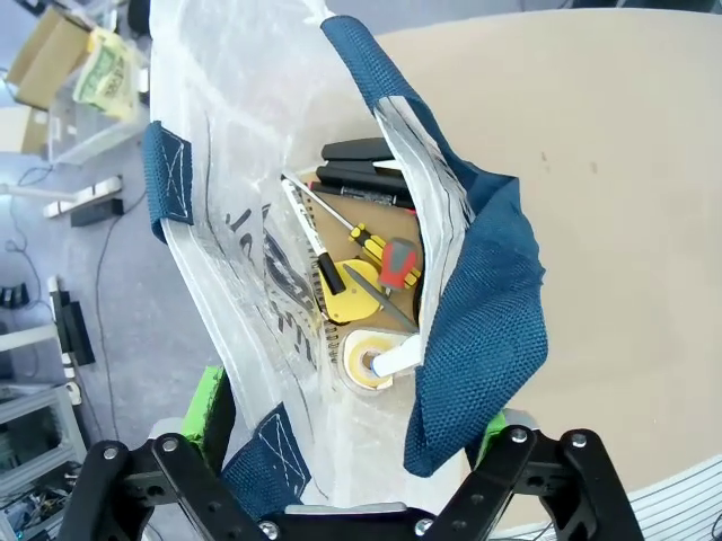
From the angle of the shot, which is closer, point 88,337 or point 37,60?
point 37,60

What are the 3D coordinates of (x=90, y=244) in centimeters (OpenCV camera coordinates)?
(-116.3, -13.8, 149.6)

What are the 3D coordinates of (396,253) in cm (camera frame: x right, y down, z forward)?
(3.5, -2.2, 39.2)

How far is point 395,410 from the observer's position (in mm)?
425

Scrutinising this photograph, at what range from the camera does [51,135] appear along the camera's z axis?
1332 millimetres

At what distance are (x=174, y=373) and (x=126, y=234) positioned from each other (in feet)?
1.929

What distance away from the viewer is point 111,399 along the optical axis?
155.0 cm

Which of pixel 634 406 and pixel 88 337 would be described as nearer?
pixel 634 406

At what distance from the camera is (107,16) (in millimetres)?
1274

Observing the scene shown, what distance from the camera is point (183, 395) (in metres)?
1.468

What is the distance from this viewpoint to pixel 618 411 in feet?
1.263

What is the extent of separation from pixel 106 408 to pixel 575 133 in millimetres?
1985

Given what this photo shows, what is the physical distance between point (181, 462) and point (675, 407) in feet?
1.724

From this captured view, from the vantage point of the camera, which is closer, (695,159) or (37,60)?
(695,159)

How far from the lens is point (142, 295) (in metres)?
1.465

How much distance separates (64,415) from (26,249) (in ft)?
2.782

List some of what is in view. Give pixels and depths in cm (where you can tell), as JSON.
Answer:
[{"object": "tape roll", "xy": [366, 361], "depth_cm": 41.5}, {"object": "navy handle", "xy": [475, 339]}]

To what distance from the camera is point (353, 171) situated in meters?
0.381
